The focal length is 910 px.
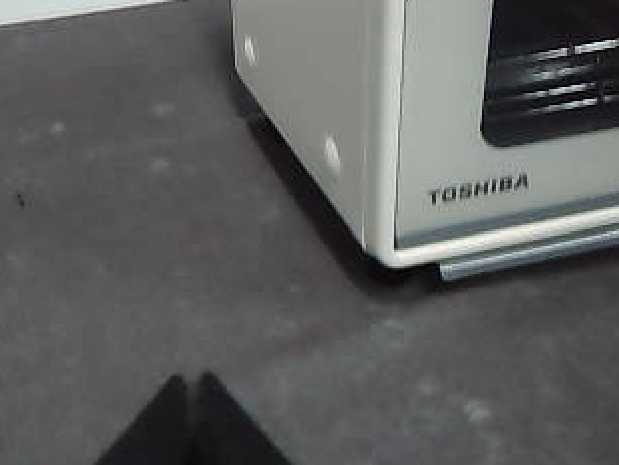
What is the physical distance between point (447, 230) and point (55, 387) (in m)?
0.164

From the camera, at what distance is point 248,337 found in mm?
371

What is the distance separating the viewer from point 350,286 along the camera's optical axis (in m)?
0.400

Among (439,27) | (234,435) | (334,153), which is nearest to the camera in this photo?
(234,435)

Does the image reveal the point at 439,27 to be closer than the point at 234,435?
No

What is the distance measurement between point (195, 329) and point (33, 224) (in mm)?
122

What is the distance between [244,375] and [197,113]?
23.6 cm

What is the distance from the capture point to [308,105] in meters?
0.404

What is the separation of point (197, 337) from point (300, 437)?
67mm

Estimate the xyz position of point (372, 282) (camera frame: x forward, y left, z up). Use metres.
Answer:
(0.403, -0.027, -0.022)

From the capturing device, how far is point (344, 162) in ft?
1.216

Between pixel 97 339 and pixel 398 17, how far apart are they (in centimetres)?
17.6

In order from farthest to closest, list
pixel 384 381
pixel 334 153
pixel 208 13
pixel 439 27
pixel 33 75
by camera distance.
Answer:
pixel 208 13
pixel 33 75
pixel 334 153
pixel 384 381
pixel 439 27

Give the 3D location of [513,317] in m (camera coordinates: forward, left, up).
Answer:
(0.383, -0.081, -0.033)

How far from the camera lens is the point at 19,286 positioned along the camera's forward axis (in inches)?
15.75

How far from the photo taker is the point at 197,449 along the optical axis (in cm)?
10.6

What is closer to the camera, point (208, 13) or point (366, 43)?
point (366, 43)

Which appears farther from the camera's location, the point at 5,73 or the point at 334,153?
the point at 5,73

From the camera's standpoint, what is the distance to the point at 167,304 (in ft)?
1.277

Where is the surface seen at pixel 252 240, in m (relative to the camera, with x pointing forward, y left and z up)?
(0.431, 0.027, -0.004)

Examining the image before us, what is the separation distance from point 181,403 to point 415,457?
22.3 centimetres

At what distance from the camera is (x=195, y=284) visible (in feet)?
1.318

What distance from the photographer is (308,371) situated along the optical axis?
0.355 meters
